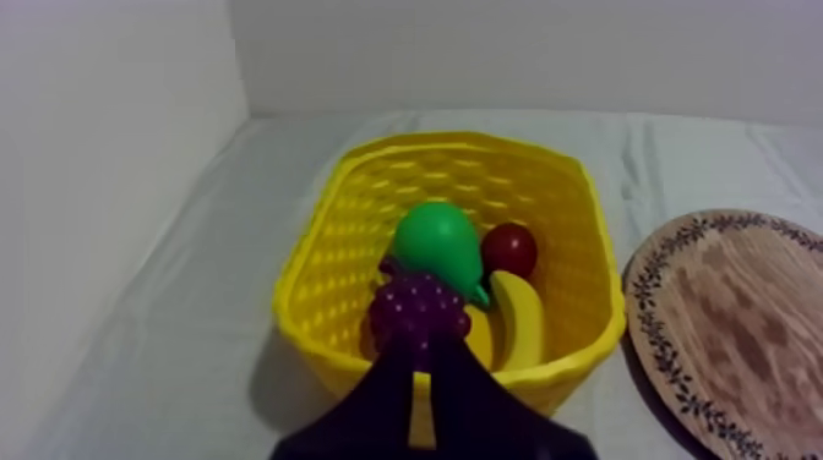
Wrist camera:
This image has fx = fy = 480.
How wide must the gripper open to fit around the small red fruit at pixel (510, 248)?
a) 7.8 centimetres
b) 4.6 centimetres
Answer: b
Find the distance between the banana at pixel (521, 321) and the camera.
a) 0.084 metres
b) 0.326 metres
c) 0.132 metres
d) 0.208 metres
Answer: b
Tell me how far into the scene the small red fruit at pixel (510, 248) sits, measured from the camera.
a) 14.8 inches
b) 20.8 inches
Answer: a
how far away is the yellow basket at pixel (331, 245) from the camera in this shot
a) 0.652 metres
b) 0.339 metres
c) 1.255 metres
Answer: b
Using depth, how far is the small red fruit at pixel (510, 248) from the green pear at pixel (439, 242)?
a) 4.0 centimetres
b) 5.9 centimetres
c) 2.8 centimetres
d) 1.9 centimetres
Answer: b
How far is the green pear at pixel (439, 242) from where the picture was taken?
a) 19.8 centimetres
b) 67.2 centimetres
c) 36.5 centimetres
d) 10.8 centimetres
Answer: c
